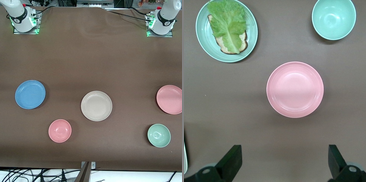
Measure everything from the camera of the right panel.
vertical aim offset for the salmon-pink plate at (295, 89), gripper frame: 42mm up
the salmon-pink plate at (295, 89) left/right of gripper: Right
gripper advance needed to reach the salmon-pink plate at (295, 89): 370mm
